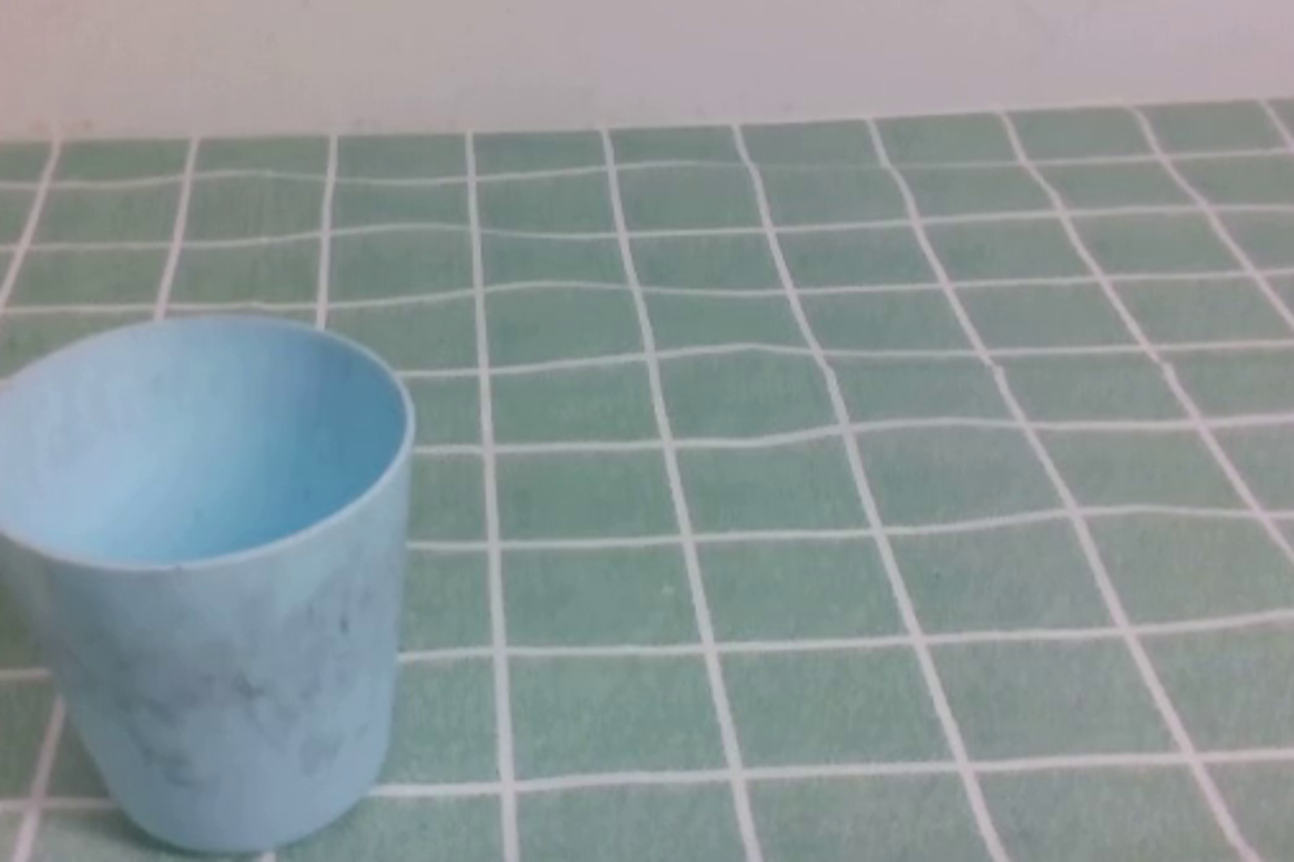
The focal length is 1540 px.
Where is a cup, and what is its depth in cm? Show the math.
Location: (185, 487)
Edges: (130, 328), (354, 802)
Apparent span = √((354 − 130)² + (802 − 328)²) = 524 px
Real span ≈ 10.8 cm
Depth = focal length × real span ÷ apparent span = 1540 × 10.8 ÷ 524 = 31.7 cm
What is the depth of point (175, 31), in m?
0.557
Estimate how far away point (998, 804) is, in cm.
33.6
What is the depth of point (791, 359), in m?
0.470
